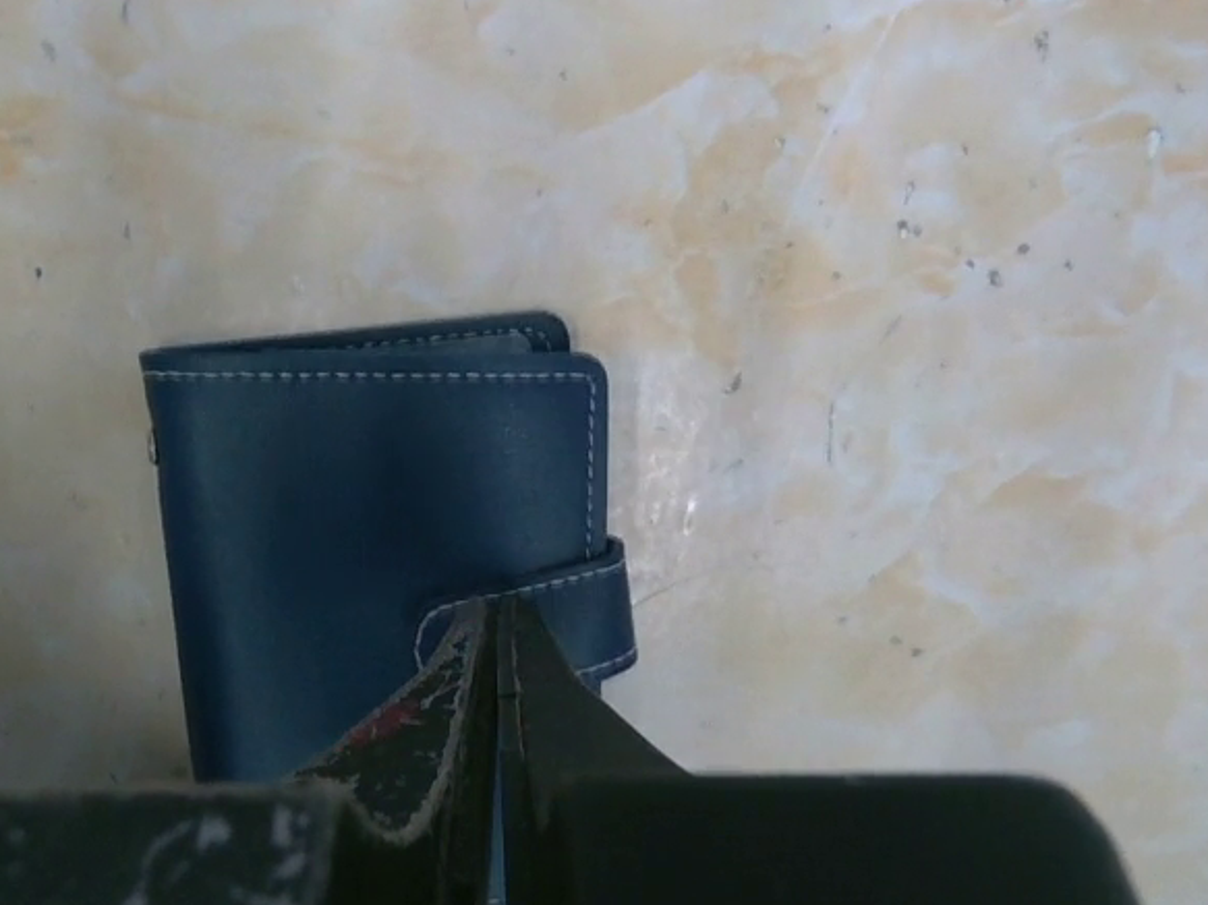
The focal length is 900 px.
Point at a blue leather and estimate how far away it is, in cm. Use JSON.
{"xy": [382, 454], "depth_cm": 15.7}
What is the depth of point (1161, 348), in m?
0.178
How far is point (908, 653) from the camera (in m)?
0.185
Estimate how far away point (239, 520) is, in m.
0.156
